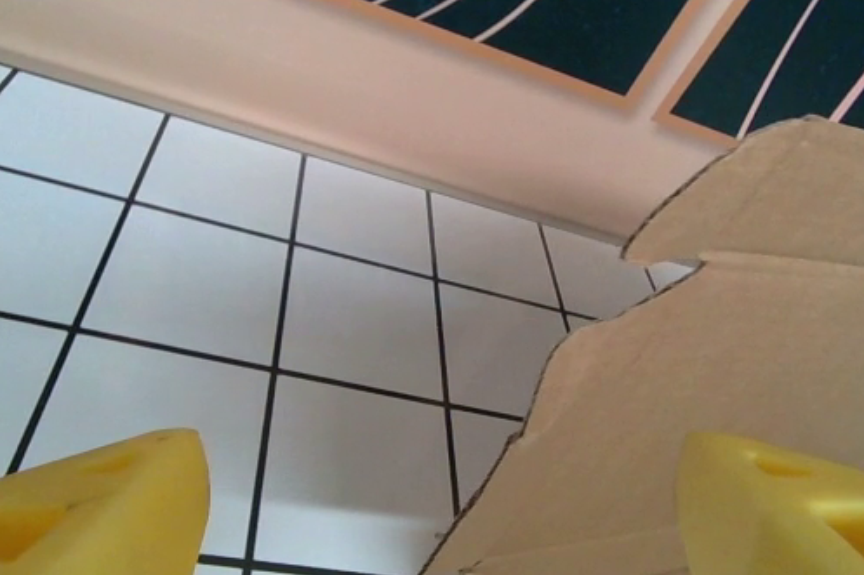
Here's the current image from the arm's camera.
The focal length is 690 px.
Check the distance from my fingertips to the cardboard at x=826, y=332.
Around 7.0 inches
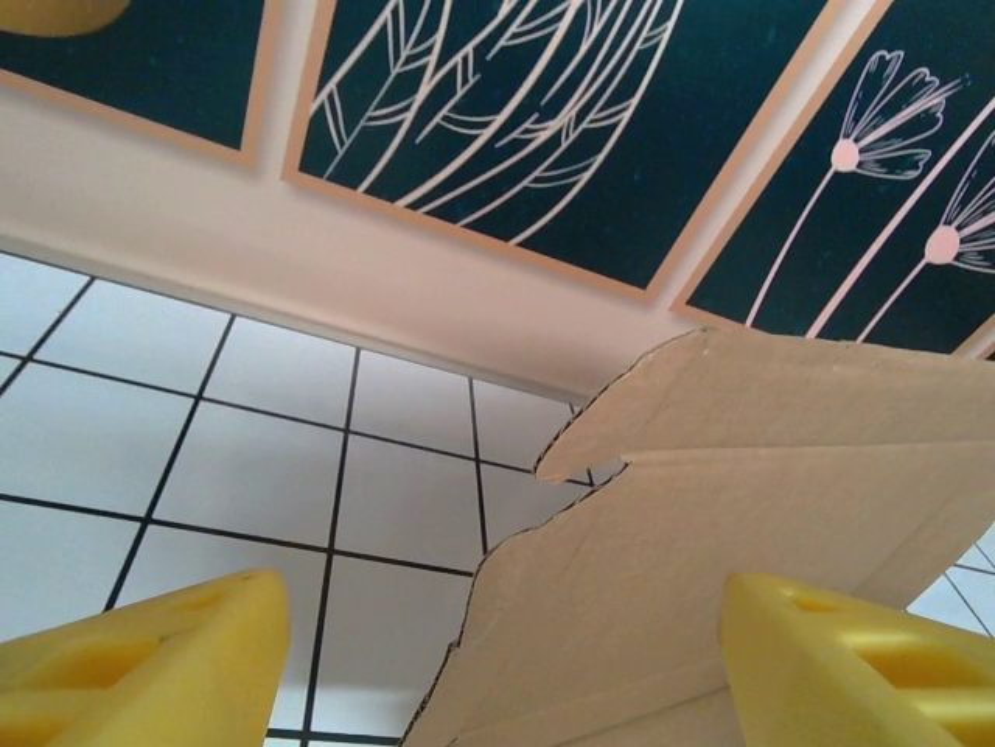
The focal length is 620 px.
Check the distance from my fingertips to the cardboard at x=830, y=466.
Around 6.3 inches
